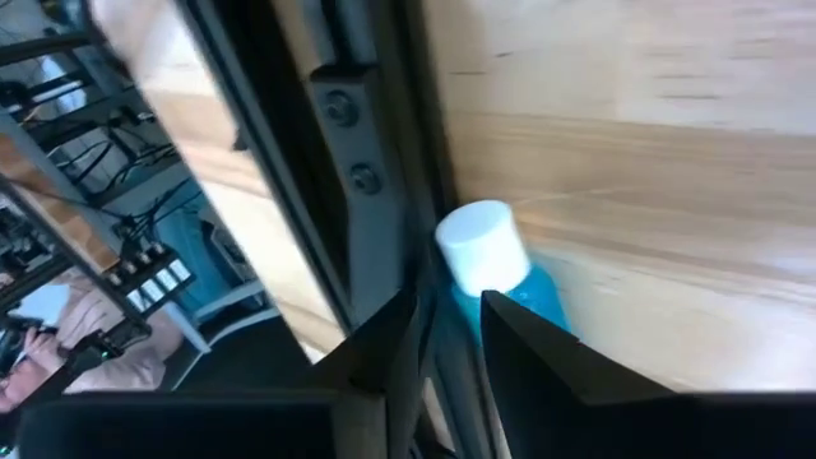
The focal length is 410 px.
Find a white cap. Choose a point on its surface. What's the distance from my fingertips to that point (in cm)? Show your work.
Where the fingertips would meet: at (450, 305), depth ≈ 11.0 cm
White cap: at (477, 231), depth ≈ 11.1 cm
Forward = object depth − fingertip depth = 11.1 − 11.0 = 0.1 cm
Right of the fingertips ≈ 0.8 cm
Down from the fingertips ≈ -2.0 cm
Distance = √(forward² + right² + down²) = √(0.1² + 0.8² + (-2.0)²) = 2.2 cm
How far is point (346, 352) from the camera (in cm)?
7.1
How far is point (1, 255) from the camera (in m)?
1.187
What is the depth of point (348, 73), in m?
0.092
